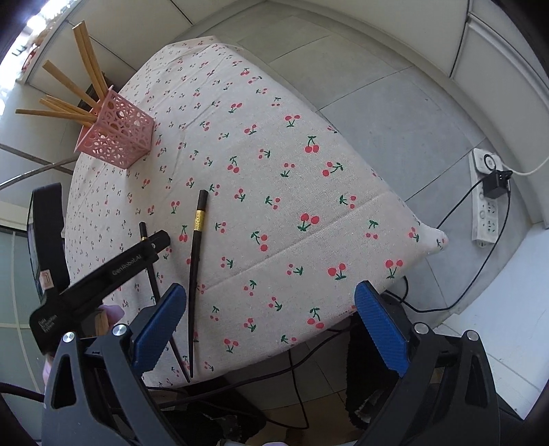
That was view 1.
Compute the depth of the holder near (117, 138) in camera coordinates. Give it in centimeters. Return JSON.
{"result_cm": 20.3}
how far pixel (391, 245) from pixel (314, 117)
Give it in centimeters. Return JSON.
{"result_cm": 13.2}
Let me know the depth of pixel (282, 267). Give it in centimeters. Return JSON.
{"result_cm": 16.4}
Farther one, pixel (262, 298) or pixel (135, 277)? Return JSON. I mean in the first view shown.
{"result": "pixel (135, 277)"}
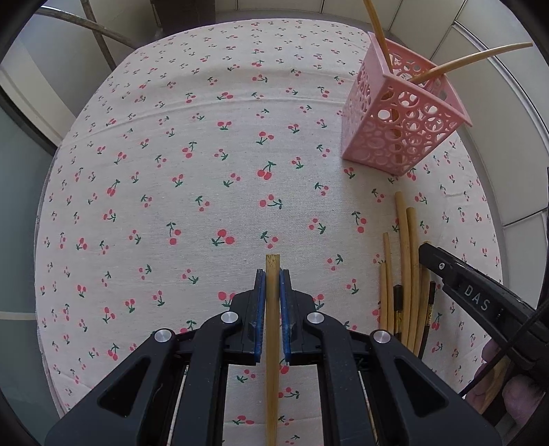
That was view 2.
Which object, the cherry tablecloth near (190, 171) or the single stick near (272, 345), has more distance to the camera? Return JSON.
{"result": "cherry tablecloth"}
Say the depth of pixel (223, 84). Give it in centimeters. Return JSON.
{"result_cm": 20.2}
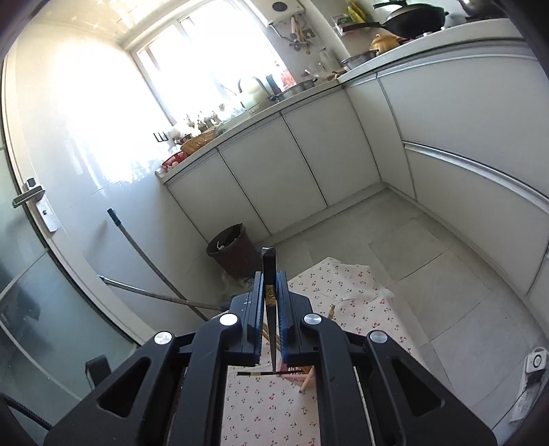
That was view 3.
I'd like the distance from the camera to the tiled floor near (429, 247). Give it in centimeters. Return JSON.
{"result_cm": 73.1}
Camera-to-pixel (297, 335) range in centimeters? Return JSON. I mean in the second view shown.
{"result_cm": 7.0}
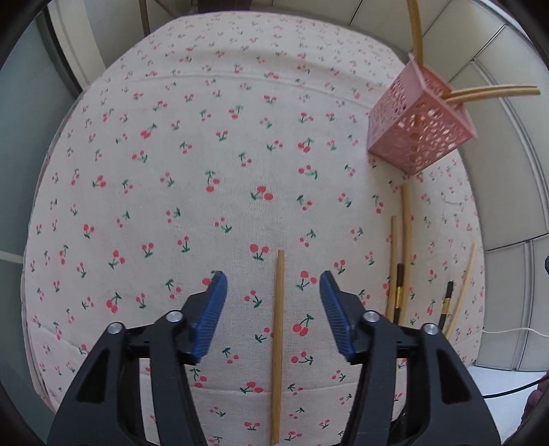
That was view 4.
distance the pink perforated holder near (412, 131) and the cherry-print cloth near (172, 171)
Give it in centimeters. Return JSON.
{"result_cm": 21.2}
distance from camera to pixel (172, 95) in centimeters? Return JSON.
{"result_cm": 17.5}
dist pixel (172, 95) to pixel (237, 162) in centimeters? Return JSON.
{"result_cm": 11.6}
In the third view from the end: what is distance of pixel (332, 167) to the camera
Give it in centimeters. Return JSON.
{"result_cm": 18.1}
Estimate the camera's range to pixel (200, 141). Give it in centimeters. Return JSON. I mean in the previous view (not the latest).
{"result_cm": 117.2}
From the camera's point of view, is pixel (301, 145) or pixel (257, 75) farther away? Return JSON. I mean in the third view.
{"result": "pixel (257, 75)"}
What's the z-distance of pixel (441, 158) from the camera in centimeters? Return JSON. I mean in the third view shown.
{"result_cm": 52.9}
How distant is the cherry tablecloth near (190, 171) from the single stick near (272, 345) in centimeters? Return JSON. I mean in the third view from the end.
{"result_cm": 14.9}
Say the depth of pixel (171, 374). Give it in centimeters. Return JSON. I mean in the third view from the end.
{"result_cm": 5.2}
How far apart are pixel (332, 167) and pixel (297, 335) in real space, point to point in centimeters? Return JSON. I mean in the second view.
{"result_cm": 14.8}
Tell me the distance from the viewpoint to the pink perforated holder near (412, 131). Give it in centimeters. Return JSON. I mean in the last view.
{"result_cm": 14.7}
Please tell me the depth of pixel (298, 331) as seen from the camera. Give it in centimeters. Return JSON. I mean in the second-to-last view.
{"result_cm": 7.6}
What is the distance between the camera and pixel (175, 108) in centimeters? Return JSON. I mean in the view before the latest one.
{"result_cm": 152.1}
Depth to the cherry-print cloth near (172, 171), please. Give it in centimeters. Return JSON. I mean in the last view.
{"result_cm": 15.7}
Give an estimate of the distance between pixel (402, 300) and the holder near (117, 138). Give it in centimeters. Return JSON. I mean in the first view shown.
{"result_cm": 54.6}
